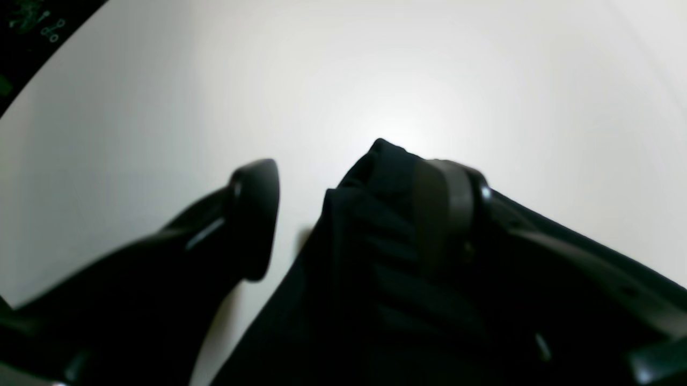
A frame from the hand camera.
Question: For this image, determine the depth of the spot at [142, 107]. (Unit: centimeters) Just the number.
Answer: 19.8

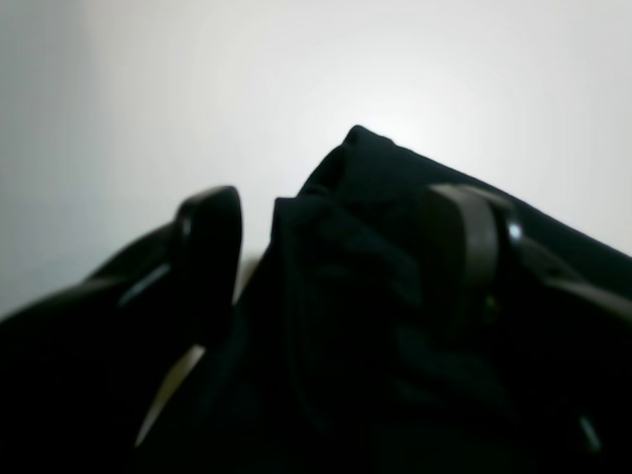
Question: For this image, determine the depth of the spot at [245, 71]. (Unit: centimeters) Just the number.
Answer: 19.4

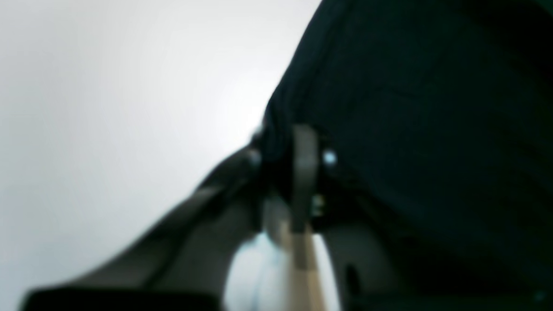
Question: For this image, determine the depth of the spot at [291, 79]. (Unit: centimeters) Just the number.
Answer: 13.8

